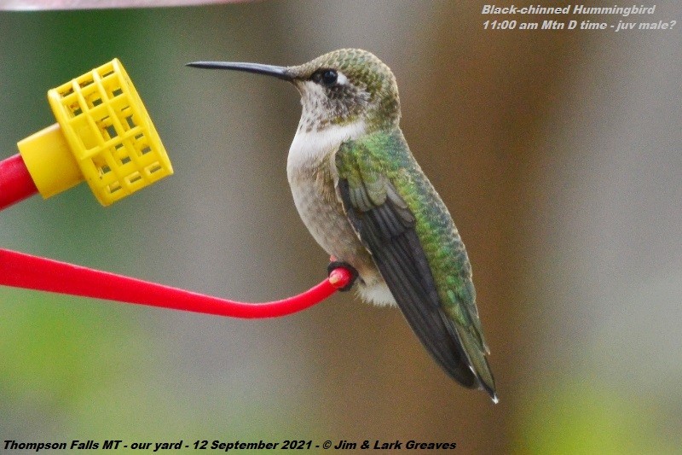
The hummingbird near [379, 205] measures 1.0 inches across.
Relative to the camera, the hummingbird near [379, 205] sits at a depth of 9.8 inches.
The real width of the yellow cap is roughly 0.8 inches.
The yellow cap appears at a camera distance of 7.8 inches.
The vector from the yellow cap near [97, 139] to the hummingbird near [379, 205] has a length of 2.7 inches.
